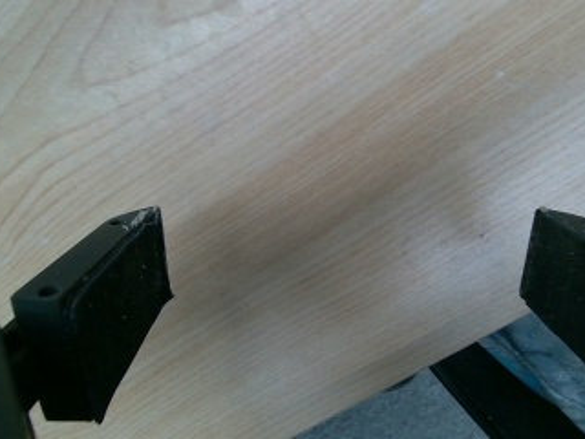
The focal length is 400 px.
depth of pixel 50,255
Use mm. Leave out the unit.
=> 123
pixel 467,377 vs pixel 8,134, which is further away
=> pixel 467,377
camera to pixel 205,119 distance pls
Use mm. Leave out the unit.
=> 108
